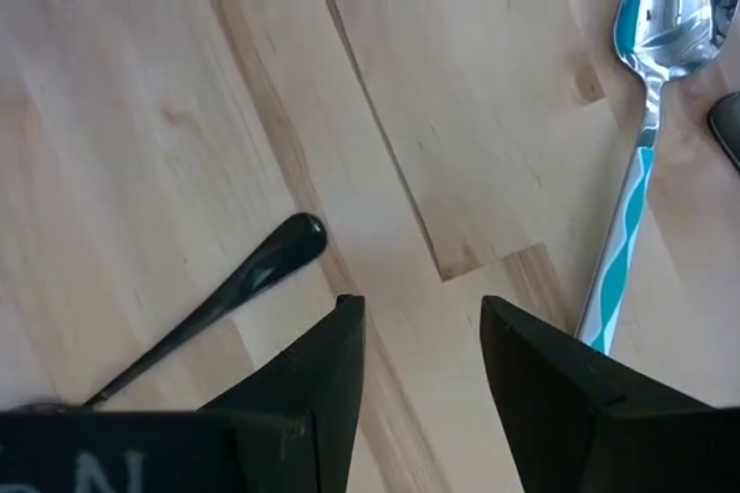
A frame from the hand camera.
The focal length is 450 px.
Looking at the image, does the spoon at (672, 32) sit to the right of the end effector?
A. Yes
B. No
A. Yes
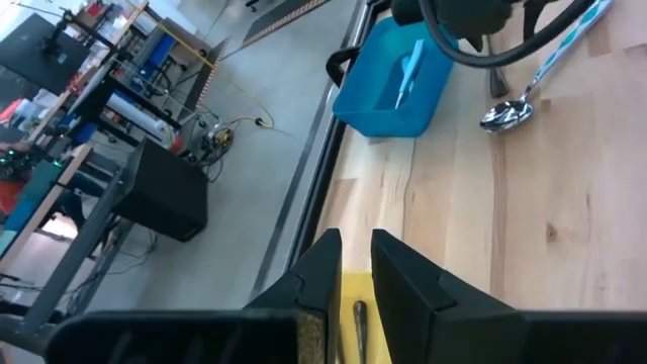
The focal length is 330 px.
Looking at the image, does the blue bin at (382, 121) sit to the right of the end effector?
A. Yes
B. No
A. Yes
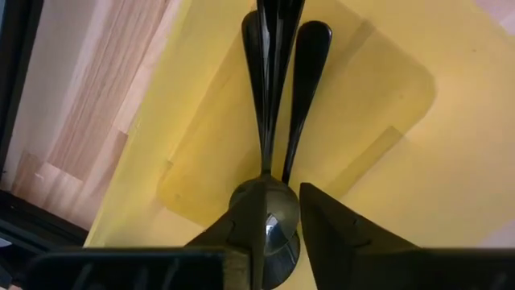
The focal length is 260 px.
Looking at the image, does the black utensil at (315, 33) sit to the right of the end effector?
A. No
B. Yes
B. Yes
